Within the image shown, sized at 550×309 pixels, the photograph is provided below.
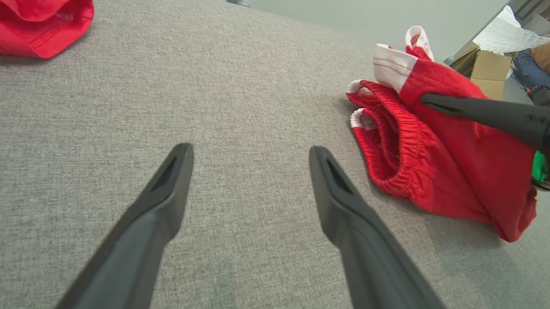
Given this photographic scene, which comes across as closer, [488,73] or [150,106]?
[150,106]

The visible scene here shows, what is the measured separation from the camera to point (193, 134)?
0.185m

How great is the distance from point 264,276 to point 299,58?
22.8 centimetres

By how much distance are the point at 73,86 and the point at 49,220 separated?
86mm

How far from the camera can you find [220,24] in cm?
28.6

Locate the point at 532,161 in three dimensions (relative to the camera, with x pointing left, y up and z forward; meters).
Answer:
(-0.183, -0.005, 0.221)

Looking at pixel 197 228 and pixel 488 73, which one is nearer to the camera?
pixel 197 228

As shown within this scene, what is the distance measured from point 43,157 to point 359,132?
22.9 cm

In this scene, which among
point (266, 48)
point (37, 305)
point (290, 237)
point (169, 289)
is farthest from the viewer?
point (266, 48)

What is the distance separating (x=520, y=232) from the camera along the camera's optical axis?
258mm

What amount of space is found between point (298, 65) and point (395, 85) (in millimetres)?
95

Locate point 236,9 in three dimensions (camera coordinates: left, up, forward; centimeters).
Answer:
(4.5, 17.2, 33.4)

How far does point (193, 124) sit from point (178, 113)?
0.042 feet

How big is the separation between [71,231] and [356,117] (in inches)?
9.00

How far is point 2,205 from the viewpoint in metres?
0.115

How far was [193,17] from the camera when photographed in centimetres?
27.7

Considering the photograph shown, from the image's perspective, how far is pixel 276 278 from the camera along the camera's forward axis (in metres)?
0.161

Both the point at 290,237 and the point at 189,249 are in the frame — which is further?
the point at 290,237

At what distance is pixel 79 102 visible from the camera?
0.160 m

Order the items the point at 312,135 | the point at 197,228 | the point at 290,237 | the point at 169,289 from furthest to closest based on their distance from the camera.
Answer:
the point at 312,135 → the point at 290,237 → the point at 197,228 → the point at 169,289

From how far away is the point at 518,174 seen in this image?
0.227 metres

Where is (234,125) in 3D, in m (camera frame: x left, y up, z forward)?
(0.029, 0.021, 0.207)

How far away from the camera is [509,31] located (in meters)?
1.107
